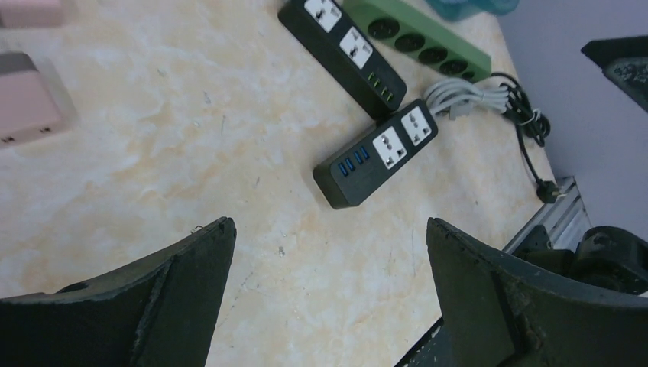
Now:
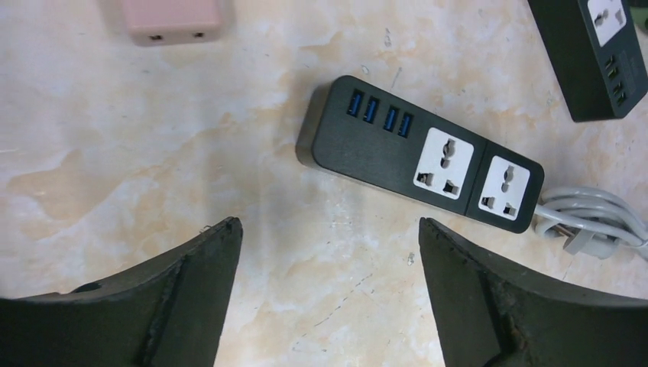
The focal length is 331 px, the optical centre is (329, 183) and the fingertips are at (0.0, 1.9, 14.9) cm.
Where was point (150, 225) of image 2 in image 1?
[39, 286]
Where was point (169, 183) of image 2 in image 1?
[49, 248]
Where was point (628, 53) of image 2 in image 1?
[382, 68]
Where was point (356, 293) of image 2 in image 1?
[244, 291]
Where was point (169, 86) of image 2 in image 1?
[30, 173]
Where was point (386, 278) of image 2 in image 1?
[266, 272]
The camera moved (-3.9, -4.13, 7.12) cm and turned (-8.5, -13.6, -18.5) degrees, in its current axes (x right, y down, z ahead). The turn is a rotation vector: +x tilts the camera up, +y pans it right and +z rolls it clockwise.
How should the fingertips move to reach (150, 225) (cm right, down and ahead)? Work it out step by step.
Match in image 1: (39, 286)
Lens distortion: small
Without the rotation = (39, 286) rotated by (8.5, 13.6, 18.5) degrees = (151, 154)
Parallax in y = 154 - 225 = -71 px
Pixels from centre = 154 - 183 = -29 px
Depth = (focal length * move down - pixels from centre * move ahead) / parallax = (331 * (-4.13) - (-29) * 7.12) / (-71) = (-1367.03 - (-206.48)) / (-71) = -1160.55 / (-71) = 16.3 cm
Right of the camera = (x - centre x) * depth / focal length = (150 - 329) * 16.3 / 331 = -8.8 cm
Down from the camera = (y - centre y) * depth / focal length = (225 - 183) * 16.3 / 331 = 2.1 cm
From the fingertips = (right, down, depth) - fingertips = (-8.8, 2.1, 16.3) - (0.0, 1.9, 14.9) = (-8.8, 0.2, 1.4) cm
Between the fingers? no
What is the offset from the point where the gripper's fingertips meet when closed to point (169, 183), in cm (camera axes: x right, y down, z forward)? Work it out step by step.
Match in image 1: (49, 248)
Lens distortion: small
Without the rotation = (49, 248) rotated by (8.5, 13.6, 18.5) degrees = (164, 126)
Parallax in y = 126 - 183 = -57 px
Pixels from centre = 126 - 183 = -57 px
Depth = (focal length * move down - pixels from centre * move ahead) / parallax = (331 * (-4.13) - (-57) * 7.12) / (-57) = (-1367.03 - (-405.84)) / (-57) = -961.19 / (-57) = 16.9 cm
Right of the camera = (x - centre x) * depth / focal length = (169 - 329) * 16.9 / 331 = -8.2 cm
Down from the camera = (y - centre y) * depth / focal length = (183 - 183) * 16.9 / 331 = 0.0 cm
From the fingertips = (right, down, depth) - fingertips = (-8.2, 0.0, 16.9) - (0.0, 1.9, 14.9) = (-8.2, -1.9, 2.0) cm
Between the fingers? no
